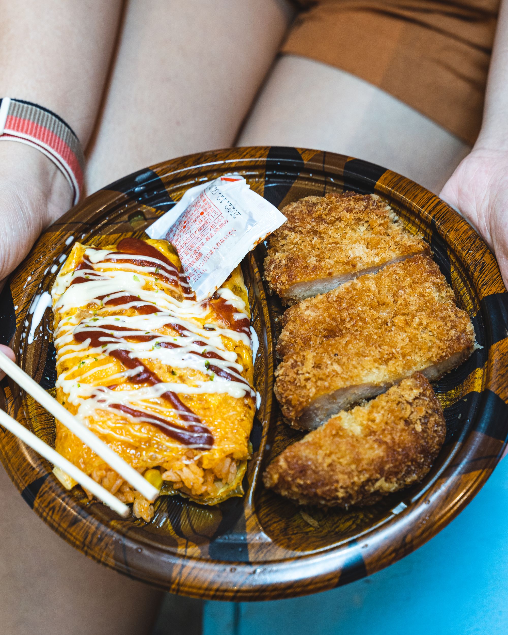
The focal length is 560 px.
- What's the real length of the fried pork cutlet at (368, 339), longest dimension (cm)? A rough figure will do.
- Approximately 9 centimeters
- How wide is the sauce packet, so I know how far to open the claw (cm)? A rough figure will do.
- Approximately 5 centimeters
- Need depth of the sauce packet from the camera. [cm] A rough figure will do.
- Approximately 26 centimeters
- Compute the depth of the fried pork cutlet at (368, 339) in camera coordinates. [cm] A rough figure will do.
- Approximately 24 centimeters
